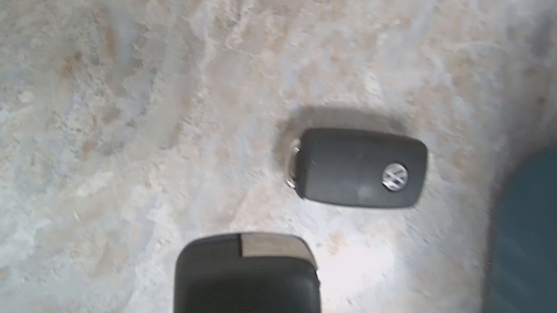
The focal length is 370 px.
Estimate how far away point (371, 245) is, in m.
0.194
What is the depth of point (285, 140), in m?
0.176
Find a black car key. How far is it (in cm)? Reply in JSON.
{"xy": [347, 168], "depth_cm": 16.9}
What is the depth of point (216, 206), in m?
0.175
